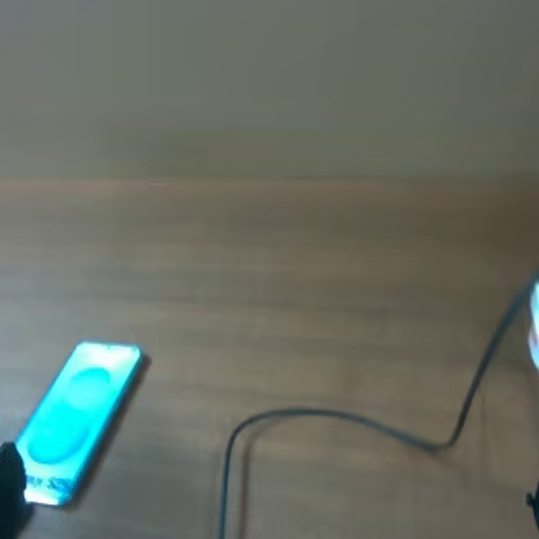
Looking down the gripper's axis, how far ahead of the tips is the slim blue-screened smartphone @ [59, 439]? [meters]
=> 0.25 m
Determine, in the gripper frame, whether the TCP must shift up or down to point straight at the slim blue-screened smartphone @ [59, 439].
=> Down
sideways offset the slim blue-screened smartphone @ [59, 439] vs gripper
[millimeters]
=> Left by 176 mm
